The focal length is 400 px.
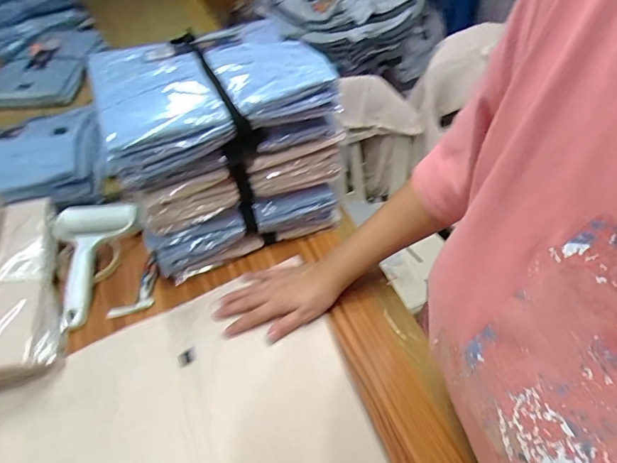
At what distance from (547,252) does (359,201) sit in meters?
1.112

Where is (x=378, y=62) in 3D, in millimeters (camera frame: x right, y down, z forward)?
(293, -713, 1693)

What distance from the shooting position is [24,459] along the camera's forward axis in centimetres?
41.0

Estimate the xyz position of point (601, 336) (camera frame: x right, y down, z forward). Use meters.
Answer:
(0.133, 0.048, 0.183)

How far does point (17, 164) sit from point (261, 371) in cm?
47.3

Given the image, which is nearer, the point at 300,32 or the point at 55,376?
the point at 55,376

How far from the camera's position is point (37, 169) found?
1.930 feet

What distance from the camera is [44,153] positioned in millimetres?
604

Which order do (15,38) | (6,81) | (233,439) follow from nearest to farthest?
(233,439)
(6,81)
(15,38)

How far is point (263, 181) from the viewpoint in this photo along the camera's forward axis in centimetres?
50.3

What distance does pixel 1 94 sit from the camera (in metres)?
0.841

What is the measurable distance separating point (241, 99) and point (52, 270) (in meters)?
0.349

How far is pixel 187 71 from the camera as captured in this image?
45.2cm

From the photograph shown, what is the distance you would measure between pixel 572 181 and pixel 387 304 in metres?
0.360

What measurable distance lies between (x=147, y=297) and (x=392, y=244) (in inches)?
13.00

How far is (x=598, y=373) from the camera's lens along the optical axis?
0.183 m

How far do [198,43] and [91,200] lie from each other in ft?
0.988

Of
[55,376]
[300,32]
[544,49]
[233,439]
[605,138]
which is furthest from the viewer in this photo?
[300,32]

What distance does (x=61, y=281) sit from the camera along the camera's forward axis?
0.564 meters

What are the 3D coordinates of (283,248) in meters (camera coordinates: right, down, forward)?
(-0.037, 0.026, 0.600)

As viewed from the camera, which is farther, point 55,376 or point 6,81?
point 6,81

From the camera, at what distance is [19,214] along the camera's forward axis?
22.06 inches

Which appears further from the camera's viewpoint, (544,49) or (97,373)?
(97,373)
